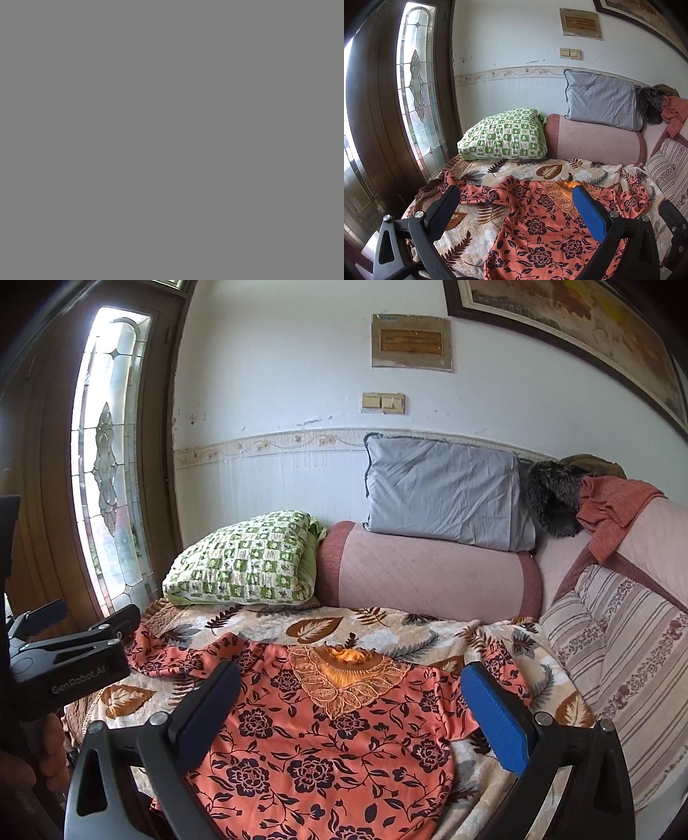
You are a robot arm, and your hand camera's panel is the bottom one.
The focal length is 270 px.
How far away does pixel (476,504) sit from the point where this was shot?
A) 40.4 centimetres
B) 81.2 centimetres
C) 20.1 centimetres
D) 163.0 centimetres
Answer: B) 81.2 centimetres
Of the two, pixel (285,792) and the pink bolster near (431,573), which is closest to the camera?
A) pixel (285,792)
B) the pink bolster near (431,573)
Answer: A) pixel (285,792)
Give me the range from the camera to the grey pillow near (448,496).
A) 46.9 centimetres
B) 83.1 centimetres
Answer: B) 83.1 centimetres
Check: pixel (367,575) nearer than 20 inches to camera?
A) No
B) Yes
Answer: A) No
